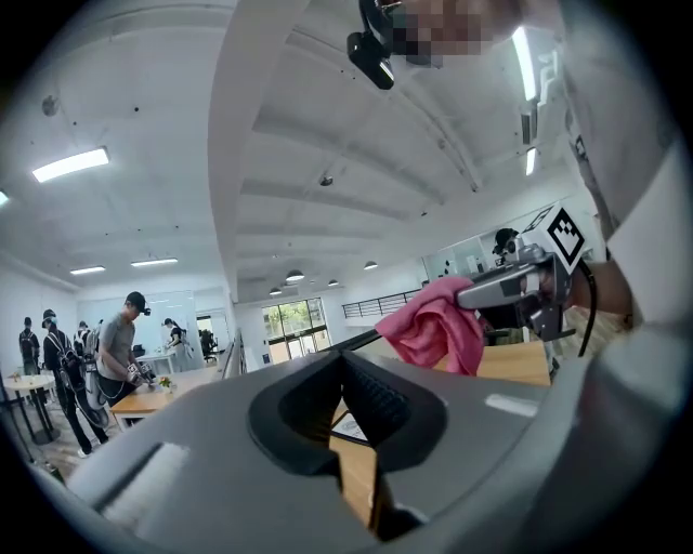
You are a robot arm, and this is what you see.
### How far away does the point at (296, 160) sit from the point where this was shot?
The scene depth at the point at (296, 160) is 8.0 ft.

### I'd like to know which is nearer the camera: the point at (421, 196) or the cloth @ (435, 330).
Of the two, the point at (421, 196) and the cloth @ (435, 330), the one nearest the camera is the cloth @ (435, 330).

